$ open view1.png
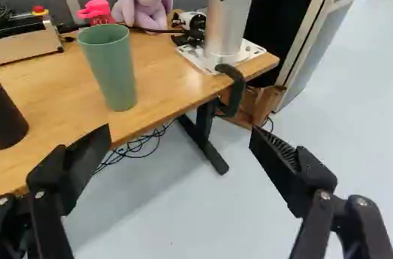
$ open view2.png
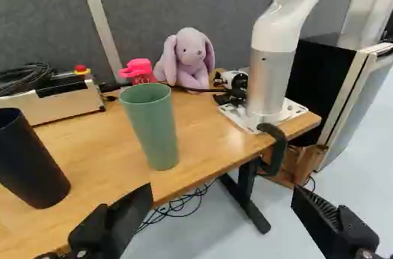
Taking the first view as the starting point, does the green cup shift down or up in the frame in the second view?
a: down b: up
a
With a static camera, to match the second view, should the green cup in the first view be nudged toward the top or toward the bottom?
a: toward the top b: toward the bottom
b
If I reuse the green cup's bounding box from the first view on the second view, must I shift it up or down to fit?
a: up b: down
b
